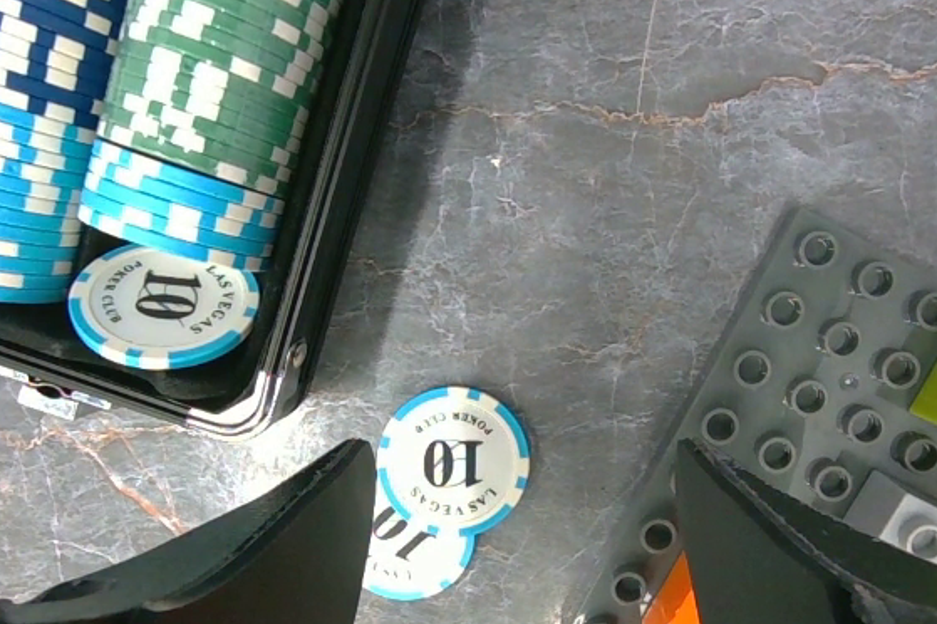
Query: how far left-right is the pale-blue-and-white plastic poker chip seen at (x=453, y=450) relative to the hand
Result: left: 1.9 cm
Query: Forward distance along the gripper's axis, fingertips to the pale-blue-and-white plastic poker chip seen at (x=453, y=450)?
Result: 2.3 cm
